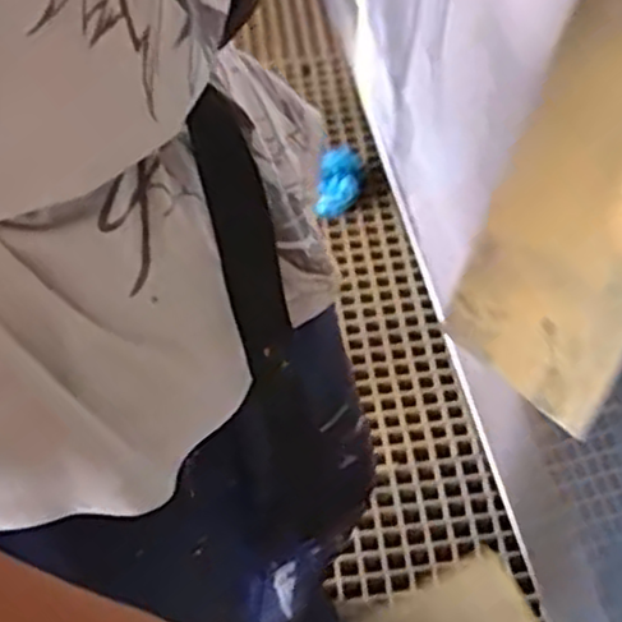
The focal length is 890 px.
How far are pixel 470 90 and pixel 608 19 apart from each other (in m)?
0.55

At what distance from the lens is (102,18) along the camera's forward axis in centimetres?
34.1

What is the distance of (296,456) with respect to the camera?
673 mm

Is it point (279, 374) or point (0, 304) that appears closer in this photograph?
point (0, 304)

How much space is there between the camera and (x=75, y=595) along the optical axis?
1.193 ft

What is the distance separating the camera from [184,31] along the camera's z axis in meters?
0.38

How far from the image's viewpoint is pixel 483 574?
0.39 m

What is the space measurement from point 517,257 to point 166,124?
182mm

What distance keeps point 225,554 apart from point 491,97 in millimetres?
426

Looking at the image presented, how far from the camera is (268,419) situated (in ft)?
1.95

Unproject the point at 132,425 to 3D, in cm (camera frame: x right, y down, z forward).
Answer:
(-9.1, 6.0, 45.7)

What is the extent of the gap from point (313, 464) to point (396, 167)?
0.65 metres

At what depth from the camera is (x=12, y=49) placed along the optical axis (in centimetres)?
33.4

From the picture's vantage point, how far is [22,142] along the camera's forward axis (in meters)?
0.36

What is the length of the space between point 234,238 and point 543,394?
257 millimetres

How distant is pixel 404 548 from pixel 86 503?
0.544ft

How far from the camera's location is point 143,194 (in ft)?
1.46

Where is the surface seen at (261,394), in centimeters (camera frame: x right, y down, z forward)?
(-3.1, 5.5, 56.5)

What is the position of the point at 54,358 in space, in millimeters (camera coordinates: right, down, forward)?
(-120, 24, 428)
